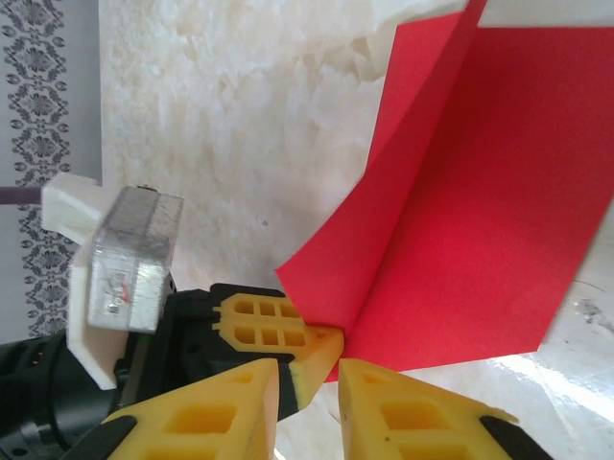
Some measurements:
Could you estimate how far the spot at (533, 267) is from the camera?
128 mm
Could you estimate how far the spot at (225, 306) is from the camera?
183 mm
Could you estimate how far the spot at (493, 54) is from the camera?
132 mm
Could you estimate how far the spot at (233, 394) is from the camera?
71 mm
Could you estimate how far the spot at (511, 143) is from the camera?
130 mm
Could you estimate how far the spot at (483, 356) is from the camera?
143 mm
